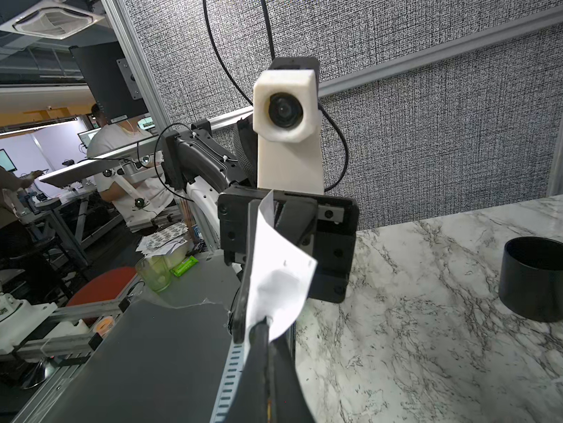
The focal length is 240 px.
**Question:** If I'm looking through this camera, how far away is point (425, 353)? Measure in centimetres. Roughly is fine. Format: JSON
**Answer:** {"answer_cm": 41}

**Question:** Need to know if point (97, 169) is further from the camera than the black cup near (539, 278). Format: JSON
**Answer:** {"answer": true}

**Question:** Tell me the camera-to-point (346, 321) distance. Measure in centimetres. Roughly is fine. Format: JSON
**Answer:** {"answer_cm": 49}

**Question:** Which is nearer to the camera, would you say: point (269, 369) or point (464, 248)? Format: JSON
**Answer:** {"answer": "point (269, 369)"}

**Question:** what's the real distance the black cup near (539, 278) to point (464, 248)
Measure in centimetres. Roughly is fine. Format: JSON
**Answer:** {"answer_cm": 21}

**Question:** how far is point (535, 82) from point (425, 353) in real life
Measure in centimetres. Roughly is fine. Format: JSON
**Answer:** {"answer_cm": 67}

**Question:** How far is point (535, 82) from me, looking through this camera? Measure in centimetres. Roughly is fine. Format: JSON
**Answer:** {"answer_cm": 61}

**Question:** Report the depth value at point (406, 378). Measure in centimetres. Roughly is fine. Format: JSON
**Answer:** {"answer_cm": 39}

